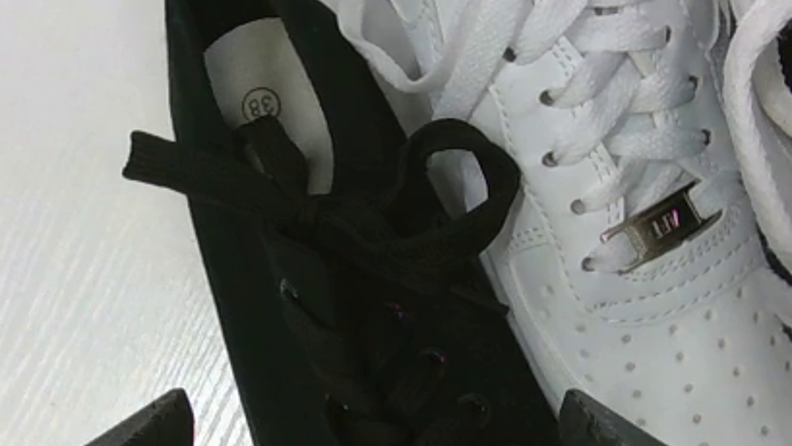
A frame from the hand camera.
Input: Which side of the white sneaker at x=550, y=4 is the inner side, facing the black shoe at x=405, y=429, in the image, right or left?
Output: left
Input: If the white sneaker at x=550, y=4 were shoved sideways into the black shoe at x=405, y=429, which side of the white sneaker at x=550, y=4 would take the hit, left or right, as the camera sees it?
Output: left
